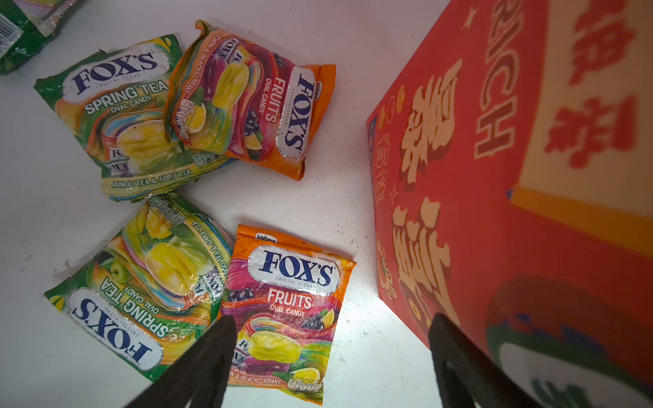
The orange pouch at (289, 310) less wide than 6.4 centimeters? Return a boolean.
false
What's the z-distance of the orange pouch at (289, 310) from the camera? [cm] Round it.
Maybe 23 centimeters.
